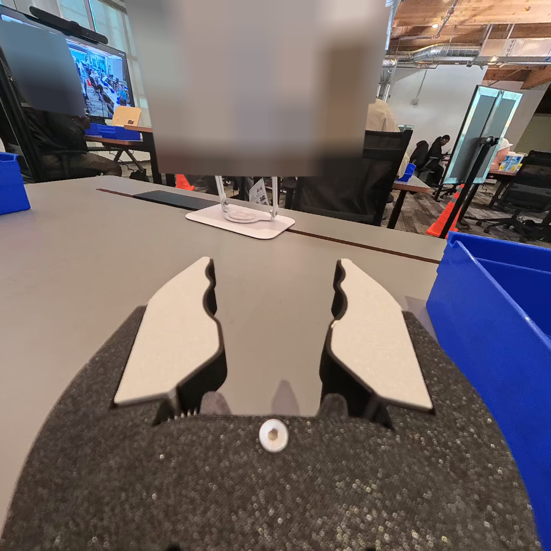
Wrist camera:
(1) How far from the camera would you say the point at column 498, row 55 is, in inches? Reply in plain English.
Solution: The distance between the camera and the point at column 498, row 55 comes out to 175.8 inches.
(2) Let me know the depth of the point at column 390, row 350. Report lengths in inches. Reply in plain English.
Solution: The range from the camera to the point at column 390, row 350 is 2.9 inches.
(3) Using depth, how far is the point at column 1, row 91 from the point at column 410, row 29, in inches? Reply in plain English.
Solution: The point at column 410, row 29 lies at a distance from the point at column 1, row 91 of about 274.3 inches.
